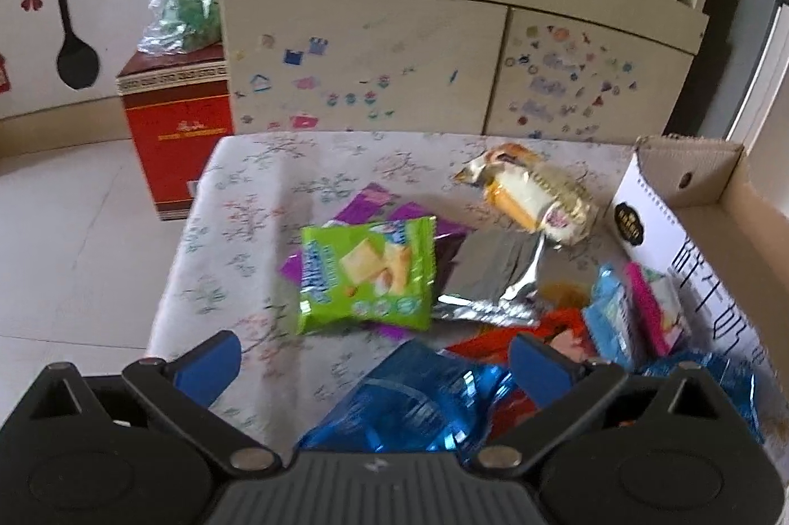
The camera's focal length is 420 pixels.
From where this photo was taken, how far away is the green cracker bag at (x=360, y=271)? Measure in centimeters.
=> 24.7 cm
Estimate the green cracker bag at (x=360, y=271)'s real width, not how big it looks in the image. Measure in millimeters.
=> 80 mm
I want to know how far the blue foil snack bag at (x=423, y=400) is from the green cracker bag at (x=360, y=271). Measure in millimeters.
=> 100 mm
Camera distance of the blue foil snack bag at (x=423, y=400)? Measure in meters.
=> 0.164 m
